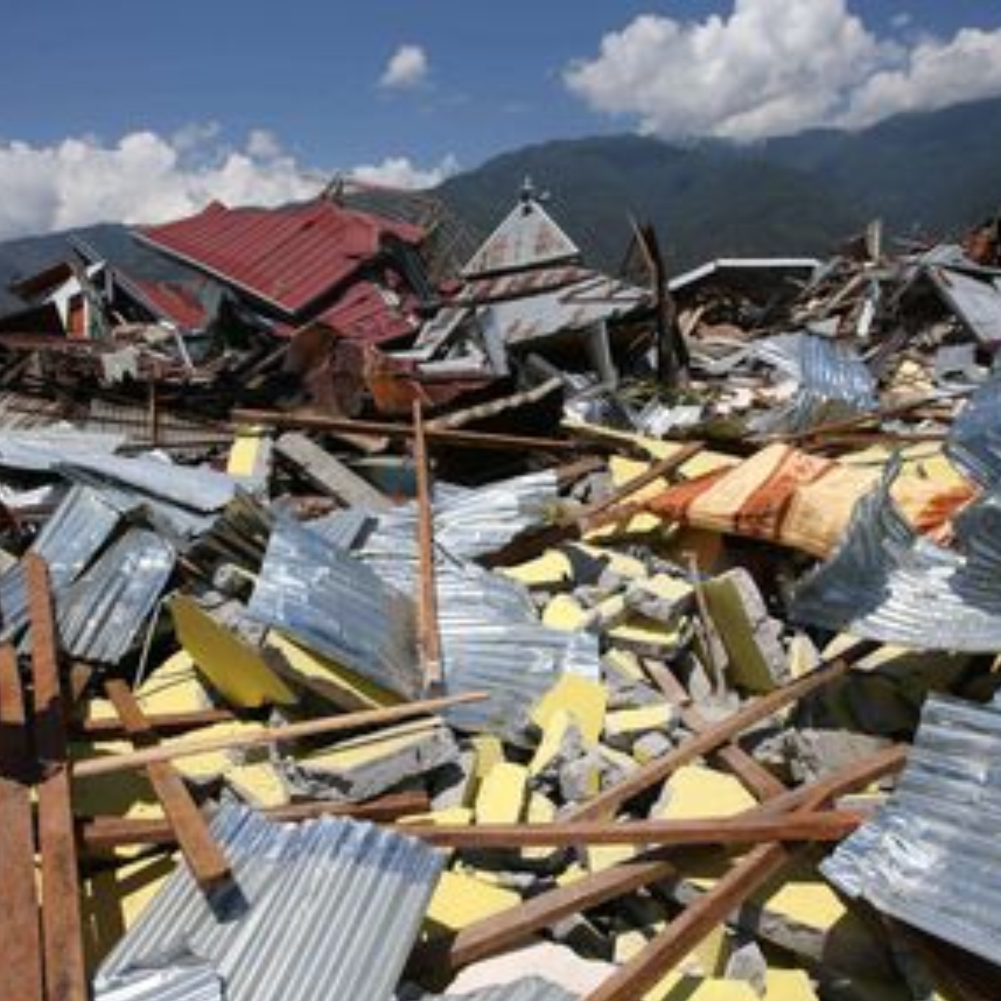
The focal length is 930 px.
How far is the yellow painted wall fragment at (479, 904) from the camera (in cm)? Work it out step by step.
Endpoints: (429, 902), (521, 902)
True size ~ 32.2 cm
Size in the image = 521 - 429 = 92 px
Depth = focal length * true size / size in the image = 930 * 32.2 / 92 = 325.5 cm
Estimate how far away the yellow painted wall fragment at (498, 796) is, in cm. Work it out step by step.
Endpoints: (501, 761), (501, 823)
True size ~ 24.9 cm
Size in the image = 823 - 761 = 62 px
Depth = focal length * true size / size in the image = 930 * 24.9 / 62 = 373.5 cm
